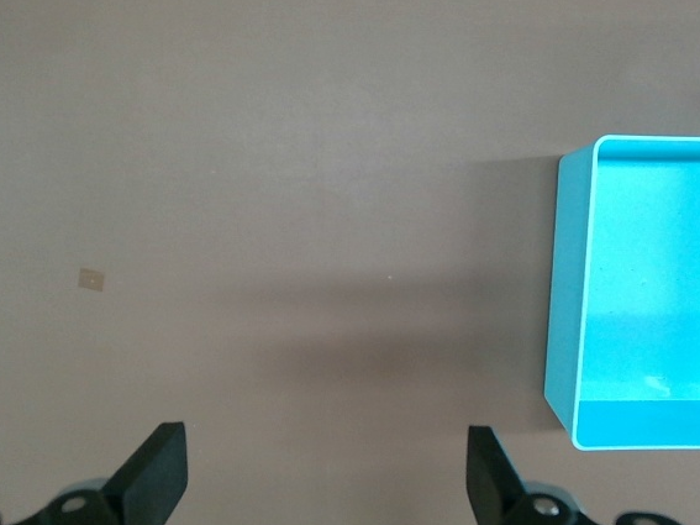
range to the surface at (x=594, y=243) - 55.6 cm.
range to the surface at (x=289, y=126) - 54.4 cm.
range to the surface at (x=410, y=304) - 56.9 cm.
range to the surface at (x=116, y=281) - 57.0 cm.
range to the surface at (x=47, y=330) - 57.9 cm.
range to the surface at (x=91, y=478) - 60.2 cm.
